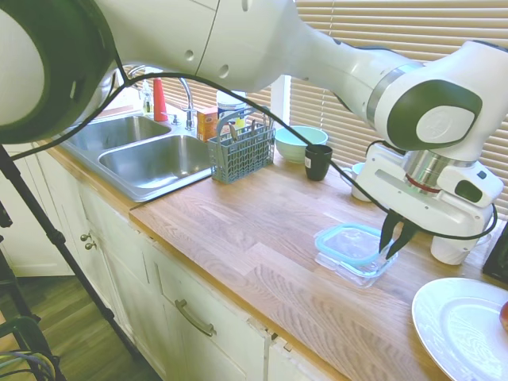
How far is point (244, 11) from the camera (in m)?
0.235
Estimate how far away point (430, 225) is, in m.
0.460
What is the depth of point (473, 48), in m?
0.342
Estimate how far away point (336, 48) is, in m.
0.391
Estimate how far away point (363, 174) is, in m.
0.524
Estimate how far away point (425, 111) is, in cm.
32.7
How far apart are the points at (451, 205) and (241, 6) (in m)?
0.384
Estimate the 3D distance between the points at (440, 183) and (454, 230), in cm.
7.7
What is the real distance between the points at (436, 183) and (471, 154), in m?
0.054
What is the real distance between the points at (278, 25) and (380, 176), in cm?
33.2
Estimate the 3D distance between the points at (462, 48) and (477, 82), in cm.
4.5
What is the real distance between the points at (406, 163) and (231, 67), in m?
0.313
